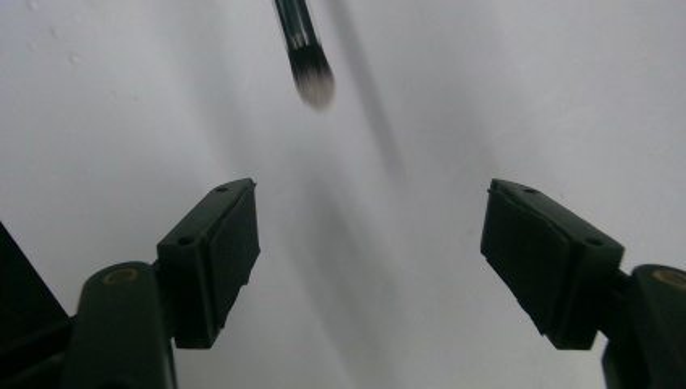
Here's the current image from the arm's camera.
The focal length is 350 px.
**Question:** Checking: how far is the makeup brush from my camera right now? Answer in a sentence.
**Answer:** The camera sees the makeup brush at a depth of 14.2 centimeters.

